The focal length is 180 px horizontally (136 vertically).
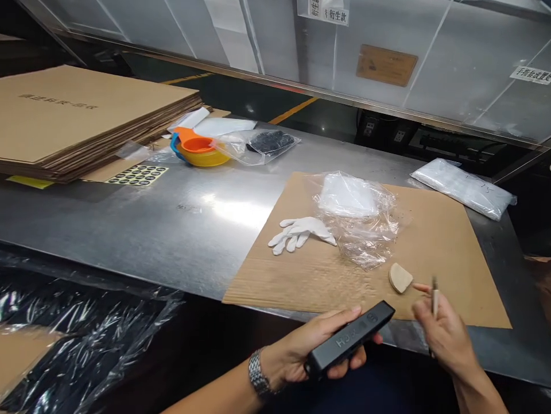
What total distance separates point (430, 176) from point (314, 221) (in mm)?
420

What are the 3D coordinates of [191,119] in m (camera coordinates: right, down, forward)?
(-0.237, -0.360, 0.716)

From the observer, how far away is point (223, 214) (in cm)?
50.7

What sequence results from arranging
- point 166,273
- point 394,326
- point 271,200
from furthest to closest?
point 271,200, point 166,273, point 394,326

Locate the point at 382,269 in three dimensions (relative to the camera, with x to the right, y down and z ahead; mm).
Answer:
(215, 180, 336)

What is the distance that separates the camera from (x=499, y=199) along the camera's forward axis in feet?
1.137

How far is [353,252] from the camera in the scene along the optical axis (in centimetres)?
35.7

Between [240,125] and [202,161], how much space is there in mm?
232

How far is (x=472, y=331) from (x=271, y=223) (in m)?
0.502

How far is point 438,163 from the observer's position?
467 mm

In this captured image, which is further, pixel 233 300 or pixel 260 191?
pixel 260 191

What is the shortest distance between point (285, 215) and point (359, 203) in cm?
19.3

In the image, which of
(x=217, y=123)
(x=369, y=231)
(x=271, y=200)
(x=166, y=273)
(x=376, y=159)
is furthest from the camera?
(x=217, y=123)

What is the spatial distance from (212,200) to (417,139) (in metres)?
1.881

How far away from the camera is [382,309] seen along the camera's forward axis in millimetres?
205

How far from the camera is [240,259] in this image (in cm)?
42.5

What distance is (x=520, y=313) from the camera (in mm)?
217

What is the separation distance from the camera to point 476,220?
1.185 ft

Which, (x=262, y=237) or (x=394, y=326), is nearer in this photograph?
(x=394, y=326)

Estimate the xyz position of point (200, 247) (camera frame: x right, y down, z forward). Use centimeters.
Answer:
(-13.7, 11.0, 45.8)

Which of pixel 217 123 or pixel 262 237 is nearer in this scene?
pixel 262 237

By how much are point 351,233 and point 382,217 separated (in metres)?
0.102

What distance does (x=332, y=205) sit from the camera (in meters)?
0.454
